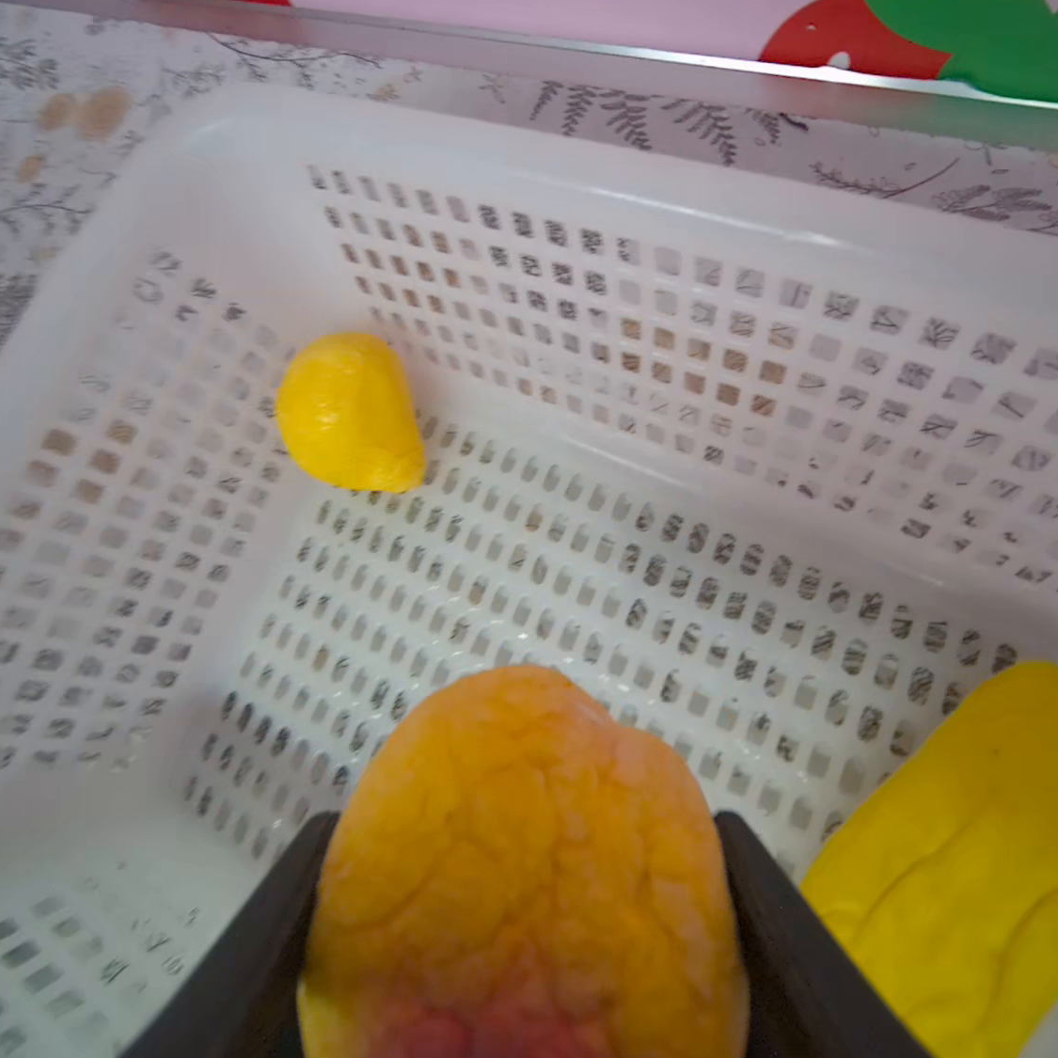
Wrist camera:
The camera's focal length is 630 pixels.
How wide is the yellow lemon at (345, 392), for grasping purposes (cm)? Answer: 4.6 cm wide.
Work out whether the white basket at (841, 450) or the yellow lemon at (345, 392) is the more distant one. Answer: The yellow lemon, it's more distant.
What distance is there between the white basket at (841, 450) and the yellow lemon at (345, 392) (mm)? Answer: Roughly 158 mm in a straight line.
